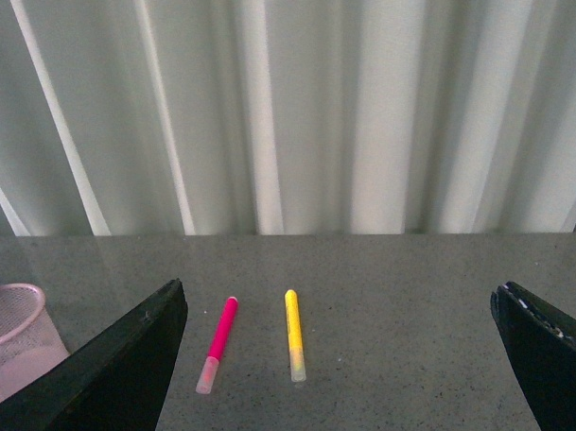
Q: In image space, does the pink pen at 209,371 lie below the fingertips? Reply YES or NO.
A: YES
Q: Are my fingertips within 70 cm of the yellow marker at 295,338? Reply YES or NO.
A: YES
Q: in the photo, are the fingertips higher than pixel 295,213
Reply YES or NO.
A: NO
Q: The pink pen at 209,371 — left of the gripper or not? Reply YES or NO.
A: YES
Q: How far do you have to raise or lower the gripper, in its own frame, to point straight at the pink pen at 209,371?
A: down 28.8 cm
